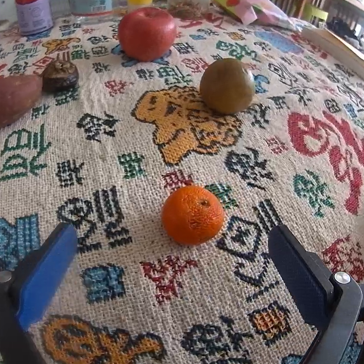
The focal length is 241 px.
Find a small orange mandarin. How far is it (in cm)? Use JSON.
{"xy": [193, 214], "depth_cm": 11.6}
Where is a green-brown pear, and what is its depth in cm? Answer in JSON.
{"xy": [226, 85], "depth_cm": 18.3}
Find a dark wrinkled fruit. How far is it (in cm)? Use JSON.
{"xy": [60, 75], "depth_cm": 19.8}
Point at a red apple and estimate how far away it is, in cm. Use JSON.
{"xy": [147, 33], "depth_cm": 22.8}
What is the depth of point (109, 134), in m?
0.18
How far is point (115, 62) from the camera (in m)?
0.26
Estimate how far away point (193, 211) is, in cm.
11.6
